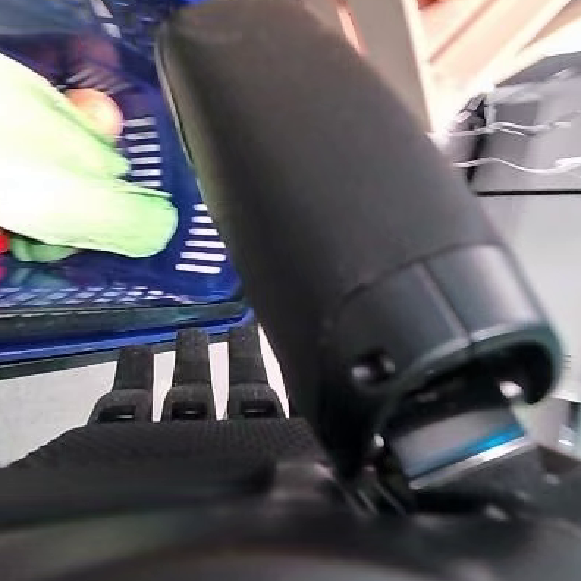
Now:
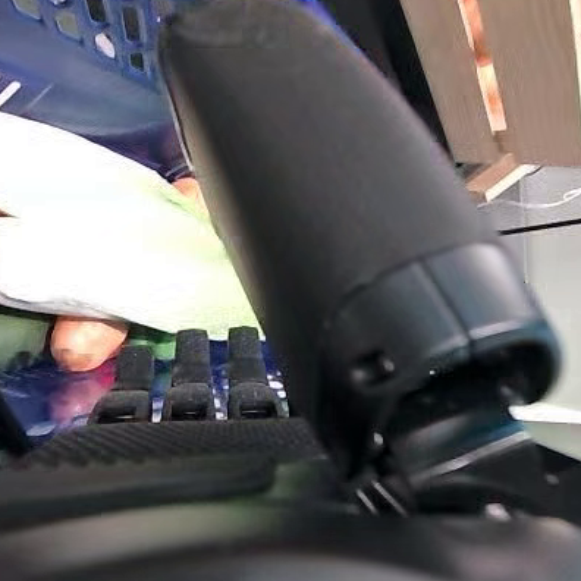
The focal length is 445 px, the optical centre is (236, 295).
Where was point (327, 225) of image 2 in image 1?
on the gripper
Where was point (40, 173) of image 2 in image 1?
out of view
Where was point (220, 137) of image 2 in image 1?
on the gripper
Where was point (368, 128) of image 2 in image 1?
on the gripper
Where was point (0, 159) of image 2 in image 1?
out of view
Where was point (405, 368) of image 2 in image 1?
on the gripper
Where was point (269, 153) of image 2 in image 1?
on the gripper
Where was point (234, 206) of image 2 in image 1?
on the gripper
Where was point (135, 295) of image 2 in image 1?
out of view
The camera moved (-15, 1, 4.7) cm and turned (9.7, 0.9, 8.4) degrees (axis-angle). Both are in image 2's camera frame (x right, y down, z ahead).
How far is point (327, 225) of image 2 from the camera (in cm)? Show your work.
Match in image 1: it moves with the camera, so can't triangulate
Depth ≈ 5.9 cm
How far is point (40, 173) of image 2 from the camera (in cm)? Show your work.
Match in image 1: out of view, so can't triangulate
Depth ≈ 33.1 cm
